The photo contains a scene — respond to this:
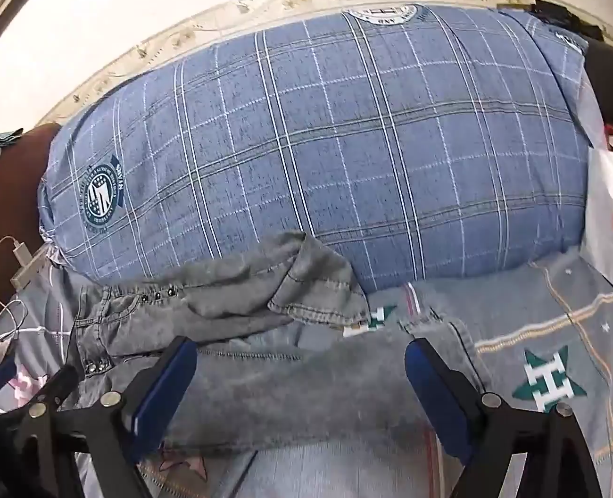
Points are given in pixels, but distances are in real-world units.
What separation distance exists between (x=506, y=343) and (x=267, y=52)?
56.7 cm

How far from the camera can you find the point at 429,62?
350 millimetres

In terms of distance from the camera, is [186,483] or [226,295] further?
[226,295]

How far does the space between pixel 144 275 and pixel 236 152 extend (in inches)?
11.73

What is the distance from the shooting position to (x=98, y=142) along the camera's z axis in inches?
17.63

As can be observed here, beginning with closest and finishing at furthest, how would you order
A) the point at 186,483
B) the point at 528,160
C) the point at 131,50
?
the point at 186,483 → the point at 528,160 → the point at 131,50

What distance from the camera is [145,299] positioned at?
19.99 inches

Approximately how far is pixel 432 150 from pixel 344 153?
0.435 feet

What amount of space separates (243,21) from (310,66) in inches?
13.30

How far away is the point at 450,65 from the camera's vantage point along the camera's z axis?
34.5 centimetres

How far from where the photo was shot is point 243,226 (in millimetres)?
451

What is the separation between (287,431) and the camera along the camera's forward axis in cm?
26.1

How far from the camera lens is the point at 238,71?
39.5 cm

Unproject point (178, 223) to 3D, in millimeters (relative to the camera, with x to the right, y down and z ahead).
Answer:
(-221, -44, 465)

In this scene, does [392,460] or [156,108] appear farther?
[156,108]

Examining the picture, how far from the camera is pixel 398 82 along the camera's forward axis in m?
0.367

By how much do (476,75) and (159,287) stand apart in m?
0.671

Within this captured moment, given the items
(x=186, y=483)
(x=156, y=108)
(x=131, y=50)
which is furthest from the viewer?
(x=131, y=50)

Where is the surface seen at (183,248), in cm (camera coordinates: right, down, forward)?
(-21.5, -0.1, 47.4)

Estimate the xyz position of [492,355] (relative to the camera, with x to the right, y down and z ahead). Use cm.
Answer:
(25.6, 14.3, 31.9)

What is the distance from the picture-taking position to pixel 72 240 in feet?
1.657

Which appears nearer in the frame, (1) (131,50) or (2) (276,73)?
(2) (276,73)

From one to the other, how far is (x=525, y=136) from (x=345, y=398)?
0.473 m
